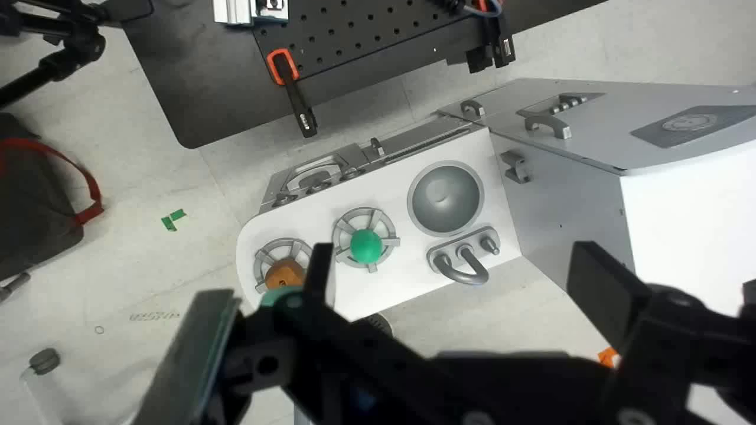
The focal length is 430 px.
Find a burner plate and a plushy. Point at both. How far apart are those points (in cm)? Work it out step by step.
Burner plate: pixel (390, 241), depth ≈ 89.5 cm
Plushy: pixel (367, 246), depth ≈ 85.7 cm
Offset across the image ≈ 4.8 cm
Depth offset = 89.5 - 85.7 = 3.8 cm
Straight-line distance = sqrt(offset across the image^2 + depth offset^2) = sqrt(4.8^2 + 3.8^2) = 6.1 cm
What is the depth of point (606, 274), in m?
0.136
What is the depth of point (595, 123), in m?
0.680
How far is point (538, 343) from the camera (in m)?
1.574
